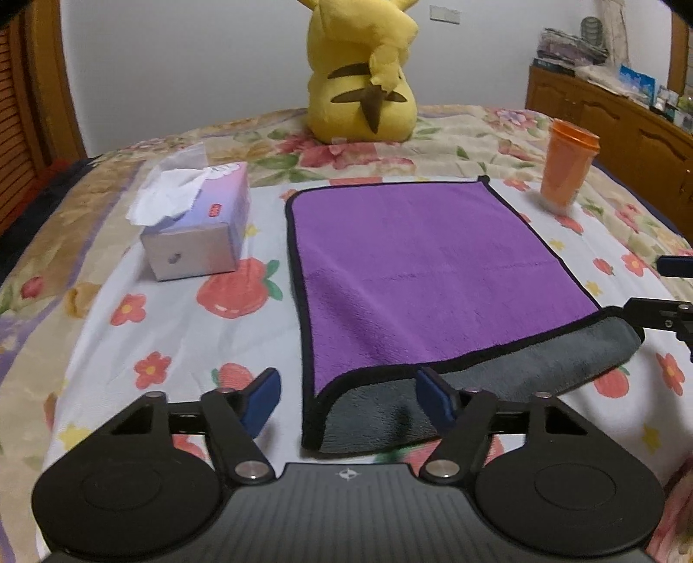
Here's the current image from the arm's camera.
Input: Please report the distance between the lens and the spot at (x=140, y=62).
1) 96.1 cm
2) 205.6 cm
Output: 1) 96.1 cm
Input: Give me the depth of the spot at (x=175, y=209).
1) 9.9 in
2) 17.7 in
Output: 1) 9.9 in
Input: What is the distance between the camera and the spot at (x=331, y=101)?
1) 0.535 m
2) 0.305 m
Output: 1) 0.535 m
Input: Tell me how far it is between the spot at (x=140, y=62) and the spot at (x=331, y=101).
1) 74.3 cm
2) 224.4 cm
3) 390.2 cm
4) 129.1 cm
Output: 4) 129.1 cm
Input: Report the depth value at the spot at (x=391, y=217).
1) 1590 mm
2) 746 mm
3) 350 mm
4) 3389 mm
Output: 3) 350 mm
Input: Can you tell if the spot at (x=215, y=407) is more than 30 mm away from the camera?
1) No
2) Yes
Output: 2) Yes
